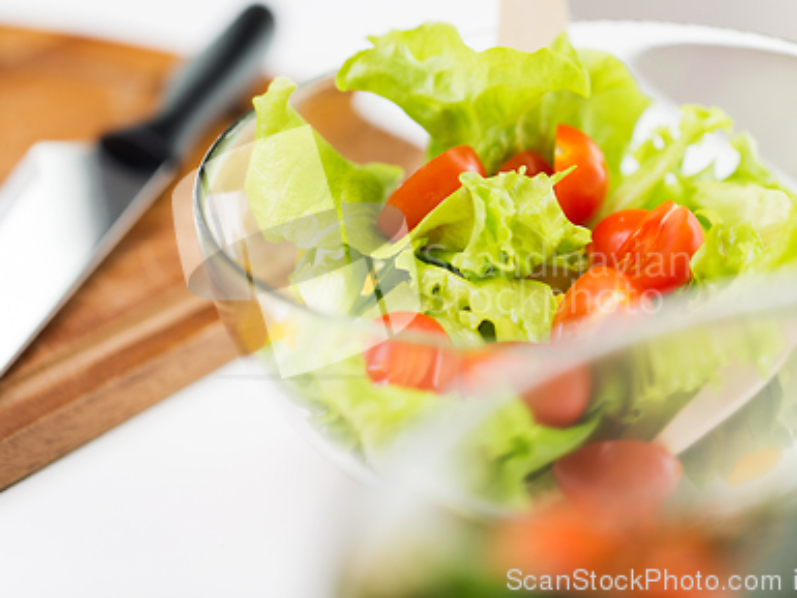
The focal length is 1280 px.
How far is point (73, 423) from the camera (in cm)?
41.6
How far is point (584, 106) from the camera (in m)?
0.42
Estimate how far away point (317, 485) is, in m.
0.39
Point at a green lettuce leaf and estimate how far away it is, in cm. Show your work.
Location: (406, 408)
Opposite edges: (286, 383), (557, 458)
Size in pixels = √((557 − 286)² + (458 − 383)²) = 281 px
Physical size ≈ 6.1 cm
Distance = focal length × physical size ÷ size in pixels = 1280 × 6.1 ÷ 281 = 27.8 cm
